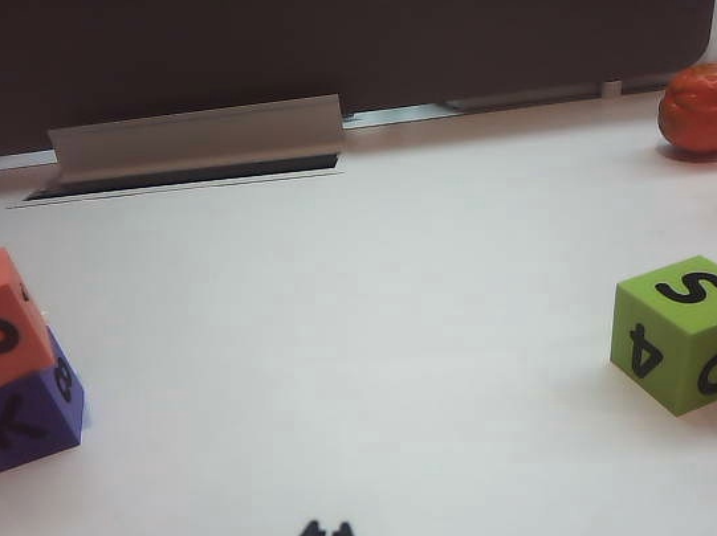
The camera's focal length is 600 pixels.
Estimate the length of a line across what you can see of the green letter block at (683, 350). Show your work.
Actual size ~ 8.0 cm
Endpoints: (667, 410), (708, 259)
Size in the image = sqrt((708 - 667)**2 + (410 - 259)**2) = 156 px
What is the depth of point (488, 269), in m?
0.428
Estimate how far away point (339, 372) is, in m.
0.355
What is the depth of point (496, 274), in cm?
42.2
